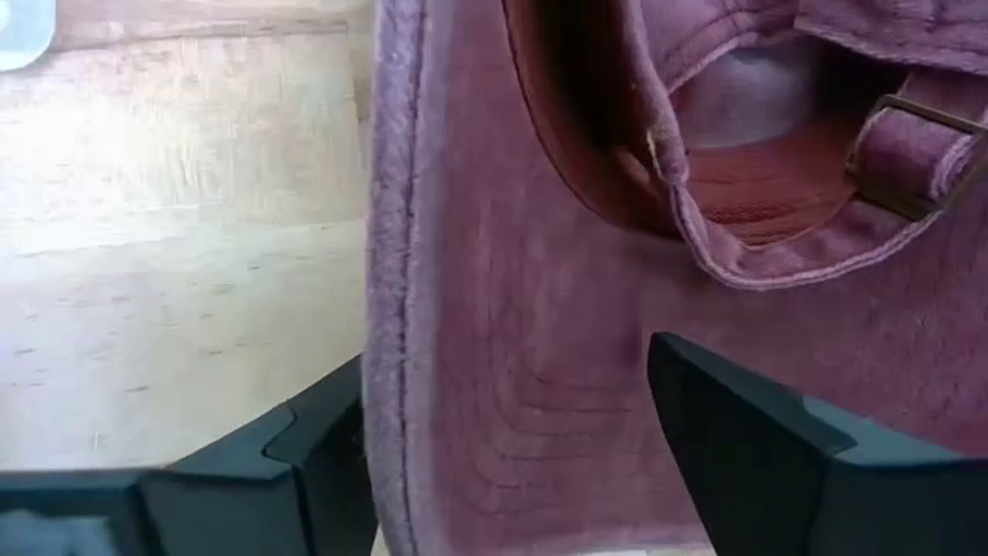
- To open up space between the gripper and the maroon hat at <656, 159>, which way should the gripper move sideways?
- Left.
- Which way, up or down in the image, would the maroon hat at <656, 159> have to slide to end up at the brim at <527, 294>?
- Down.
